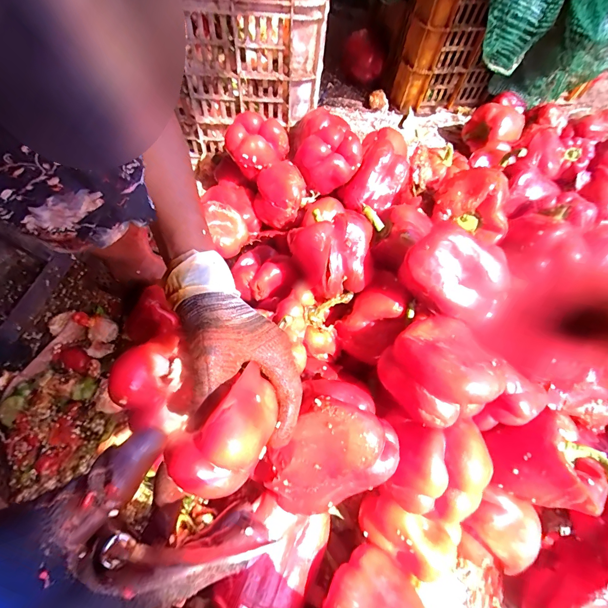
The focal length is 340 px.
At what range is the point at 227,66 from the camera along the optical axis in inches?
21.11

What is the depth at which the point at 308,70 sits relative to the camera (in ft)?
1.783

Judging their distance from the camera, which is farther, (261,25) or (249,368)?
(261,25)

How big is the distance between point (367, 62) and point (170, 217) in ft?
2.473

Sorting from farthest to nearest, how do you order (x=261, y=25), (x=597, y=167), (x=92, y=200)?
1. (x=597, y=167)
2. (x=261, y=25)
3. (x=92, y=200)

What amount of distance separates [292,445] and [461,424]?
169mm

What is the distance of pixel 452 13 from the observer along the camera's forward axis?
1.953 feet

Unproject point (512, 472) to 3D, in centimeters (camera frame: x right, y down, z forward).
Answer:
(22.1, 17.9, 36.5)

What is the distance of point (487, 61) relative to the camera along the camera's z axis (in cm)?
65.0

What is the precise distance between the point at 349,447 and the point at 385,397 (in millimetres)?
137

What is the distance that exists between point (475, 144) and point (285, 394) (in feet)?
2.394

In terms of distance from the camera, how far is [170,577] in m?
0.167

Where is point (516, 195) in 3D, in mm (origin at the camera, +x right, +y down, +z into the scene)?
(314, -160, 513)

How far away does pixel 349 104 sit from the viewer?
0.827 meters

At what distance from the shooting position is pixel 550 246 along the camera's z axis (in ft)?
1.345

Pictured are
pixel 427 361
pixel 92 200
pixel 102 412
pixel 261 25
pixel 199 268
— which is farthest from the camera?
pixel 261 25

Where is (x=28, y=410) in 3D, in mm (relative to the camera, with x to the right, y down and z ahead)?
(-357, 138, 434)

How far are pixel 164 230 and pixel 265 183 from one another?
263 mm

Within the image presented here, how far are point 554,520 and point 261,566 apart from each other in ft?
1.244

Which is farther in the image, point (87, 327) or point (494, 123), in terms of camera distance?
point (494, 123)

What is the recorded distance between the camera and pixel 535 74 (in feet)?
2.534

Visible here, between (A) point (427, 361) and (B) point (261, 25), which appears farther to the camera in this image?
(B) point (261, 25)

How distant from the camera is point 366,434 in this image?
29.0 cm
